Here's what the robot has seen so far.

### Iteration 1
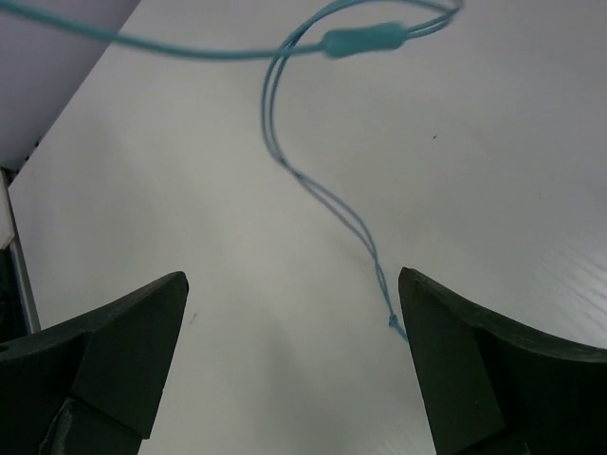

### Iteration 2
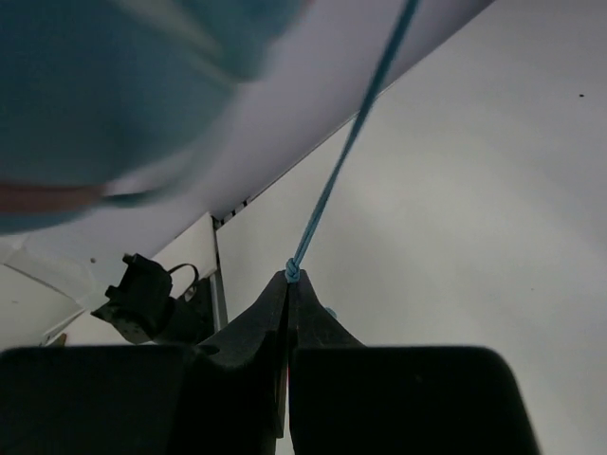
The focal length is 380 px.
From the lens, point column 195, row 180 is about 71 cm away.
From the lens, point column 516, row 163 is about 38 cm away.
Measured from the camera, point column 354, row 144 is 58 cm away.
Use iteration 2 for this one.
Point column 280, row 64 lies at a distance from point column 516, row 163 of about 41 cm.
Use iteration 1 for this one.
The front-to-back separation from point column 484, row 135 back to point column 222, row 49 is 16 cm.
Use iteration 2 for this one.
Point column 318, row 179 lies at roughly 59 cm from the camera.
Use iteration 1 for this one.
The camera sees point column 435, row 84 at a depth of 25 cm.
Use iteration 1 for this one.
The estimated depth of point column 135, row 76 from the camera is 46 cm.
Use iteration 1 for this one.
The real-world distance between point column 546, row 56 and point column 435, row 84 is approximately 6 cm.
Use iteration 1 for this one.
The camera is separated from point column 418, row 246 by 23 cm.
